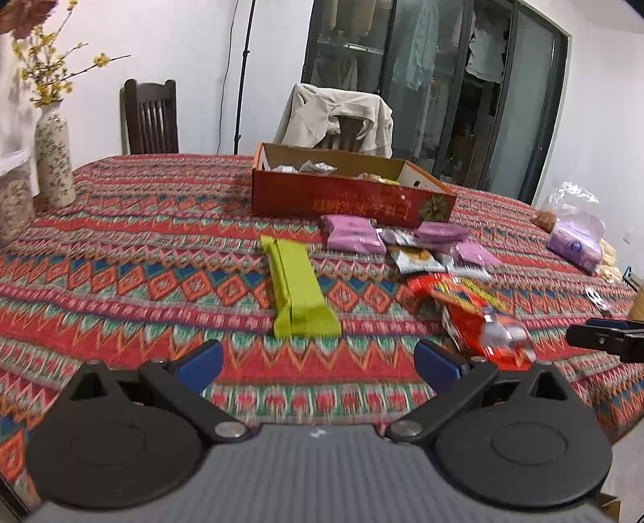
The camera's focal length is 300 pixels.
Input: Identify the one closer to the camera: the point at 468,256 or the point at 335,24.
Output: the point at 468,256
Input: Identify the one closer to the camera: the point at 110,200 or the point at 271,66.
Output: the point at 110,200
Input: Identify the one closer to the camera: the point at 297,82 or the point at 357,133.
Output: the point at 357,133
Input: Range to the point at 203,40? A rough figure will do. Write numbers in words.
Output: one hundred ten centimetres
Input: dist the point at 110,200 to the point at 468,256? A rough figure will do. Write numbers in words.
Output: fifty-four centimetres
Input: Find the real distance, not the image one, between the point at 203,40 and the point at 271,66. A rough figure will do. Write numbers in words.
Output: fifty-five centimetres
